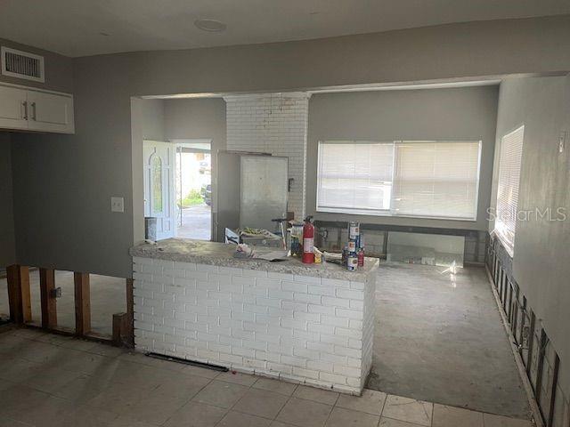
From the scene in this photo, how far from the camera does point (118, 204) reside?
349 centimetres

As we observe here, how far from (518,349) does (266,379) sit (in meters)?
2.13

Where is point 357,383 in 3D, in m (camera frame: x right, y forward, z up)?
(0.49, 2.85, -1.15)

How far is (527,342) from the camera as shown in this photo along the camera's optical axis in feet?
10.5

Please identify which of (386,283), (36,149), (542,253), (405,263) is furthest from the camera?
(405,263)

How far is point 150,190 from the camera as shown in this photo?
24.4 feet

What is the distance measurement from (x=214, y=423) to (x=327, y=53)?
246 cm

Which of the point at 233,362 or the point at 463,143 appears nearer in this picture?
the point at 233,362

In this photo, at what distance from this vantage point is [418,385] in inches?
120

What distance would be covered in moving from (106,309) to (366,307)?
3.05m

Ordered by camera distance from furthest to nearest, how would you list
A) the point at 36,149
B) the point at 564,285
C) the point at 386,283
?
the point at 386,283
the point at 36,149
the point at 564,285

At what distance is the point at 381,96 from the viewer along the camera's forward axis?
6867mm

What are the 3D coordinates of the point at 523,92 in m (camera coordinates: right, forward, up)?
(2.34, 4.16, 1.19)

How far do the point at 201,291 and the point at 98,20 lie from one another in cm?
195

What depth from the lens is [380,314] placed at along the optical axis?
14.9 feet

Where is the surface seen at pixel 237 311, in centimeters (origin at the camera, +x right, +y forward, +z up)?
(-35, 311, -72)

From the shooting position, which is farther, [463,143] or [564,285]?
[463,143]

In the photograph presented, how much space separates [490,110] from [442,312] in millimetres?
3513

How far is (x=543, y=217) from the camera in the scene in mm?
2830

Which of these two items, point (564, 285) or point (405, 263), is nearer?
point (564, 285)

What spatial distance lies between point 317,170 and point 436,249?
2.37m

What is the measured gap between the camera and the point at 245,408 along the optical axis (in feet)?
8.85

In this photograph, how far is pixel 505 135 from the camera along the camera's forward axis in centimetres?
533
